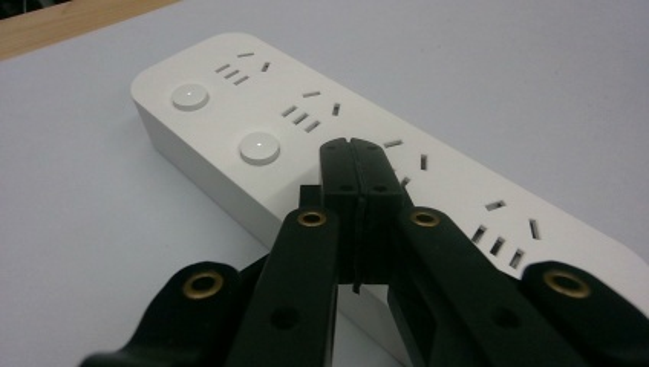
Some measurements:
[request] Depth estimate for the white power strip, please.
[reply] roughly 13.6 cm
